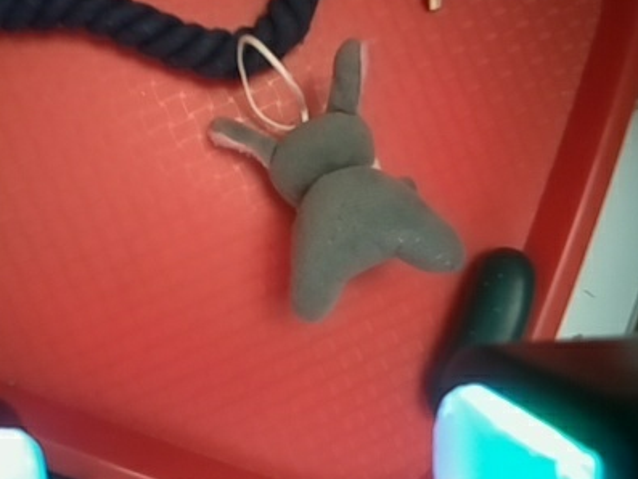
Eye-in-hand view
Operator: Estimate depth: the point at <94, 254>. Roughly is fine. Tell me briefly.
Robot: Roughly 190 mm.
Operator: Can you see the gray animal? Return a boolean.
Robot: True
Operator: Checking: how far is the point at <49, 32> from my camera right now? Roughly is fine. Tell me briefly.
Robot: The depth is 178 mm.
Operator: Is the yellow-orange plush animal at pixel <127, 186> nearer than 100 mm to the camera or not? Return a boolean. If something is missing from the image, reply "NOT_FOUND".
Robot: NOT_FOUND
